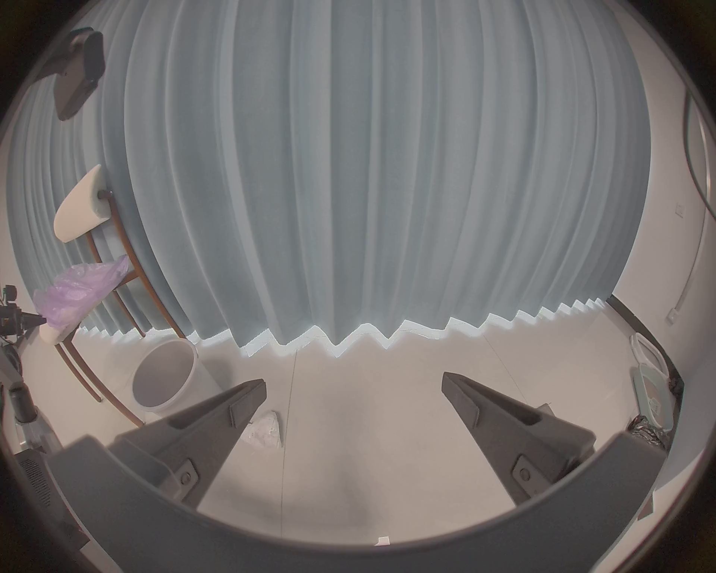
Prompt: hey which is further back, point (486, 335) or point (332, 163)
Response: point (486, 335)

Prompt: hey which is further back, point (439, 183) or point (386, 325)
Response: point (386, 325)

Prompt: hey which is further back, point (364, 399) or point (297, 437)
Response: point (364, 399)

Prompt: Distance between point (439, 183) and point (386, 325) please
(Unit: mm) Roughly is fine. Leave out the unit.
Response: 542

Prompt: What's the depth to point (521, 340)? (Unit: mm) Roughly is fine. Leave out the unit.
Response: 640

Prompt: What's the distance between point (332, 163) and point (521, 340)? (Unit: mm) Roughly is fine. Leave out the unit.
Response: 923

